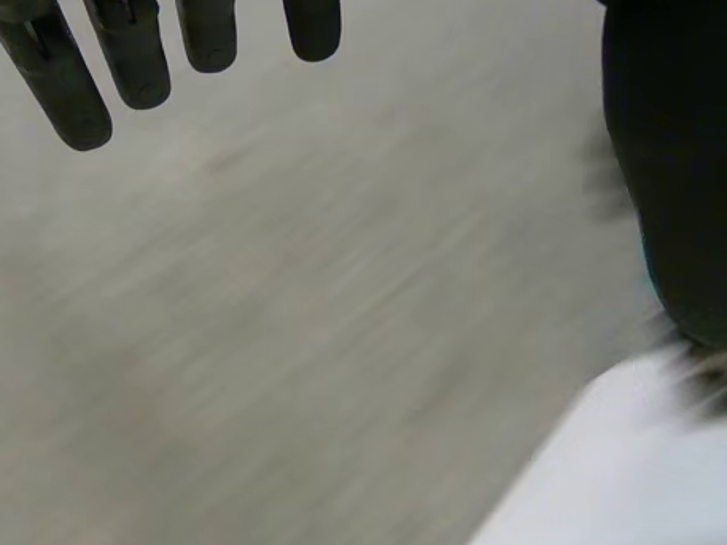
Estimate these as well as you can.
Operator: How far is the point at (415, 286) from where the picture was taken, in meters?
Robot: From the viewpoint of this photo, the point at (415, 286) is 0.869 meters away.
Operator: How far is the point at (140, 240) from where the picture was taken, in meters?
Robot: In camera coordinates, the point at (140, 240) has a depth of 0.690 meters.
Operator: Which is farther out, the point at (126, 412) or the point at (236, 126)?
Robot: From the camera's viewpoint, the farther of the point at (126, 412) and the point at (236, 126) is the point at (236, 126).
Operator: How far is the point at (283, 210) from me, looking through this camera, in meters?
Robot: The point at (283, 210) has a depth from the camera of 0.804 meters.
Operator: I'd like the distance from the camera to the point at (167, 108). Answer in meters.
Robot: In camera coordinates, the point at (167, 108) has a depth of 0.768 meters.
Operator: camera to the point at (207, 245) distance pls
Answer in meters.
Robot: The camera is separated from the point at (207, 245) by 0.730 meters.
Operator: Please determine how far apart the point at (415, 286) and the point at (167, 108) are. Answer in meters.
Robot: The 3D distance between the point at (415, 286) and the point at (167, 108) comes to 0.399 meters.
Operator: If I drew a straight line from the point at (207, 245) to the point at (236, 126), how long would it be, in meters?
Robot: The Euclidean distance from the point at (207, 245) to the point at (236, 126) measures 0.181 meters.
